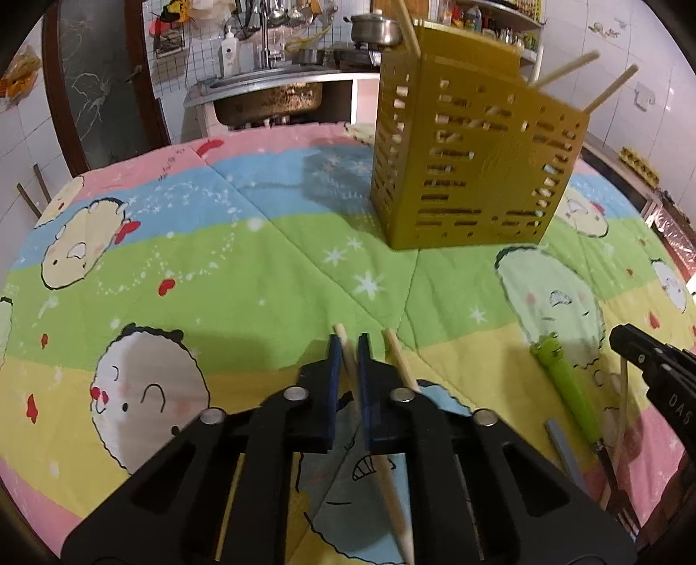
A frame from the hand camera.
Distance, the spot at pixel (149, 360) to the yellow holder near (474, 174)? Give it in mm. No need to be exact. Just the number. Answer: 232
camera to the spot at pixel (357, 117) longer than camera to the yellow holder near (474, 174)? (Y/N) Answer: Y.
in the picture how much farther away the spot at pixel (384, 304) is than the spot at pixel (481, 367)
Give it in mm. No need to be exact. Just the number. Answer: 26
What is the distance between the camera and the spot at pixel (149, 360)? Give it in mm. No need to be exact. Just the number. Answer: 124
Given 300 mm, is the spot at pixel (437, 304) nearer the camera than that? (Y/N) Answer: Y.
How much distance separates the camera from the spot at pixel (284, 342)? Give it in mm. No need to be exact. Just the number. Answer: 140
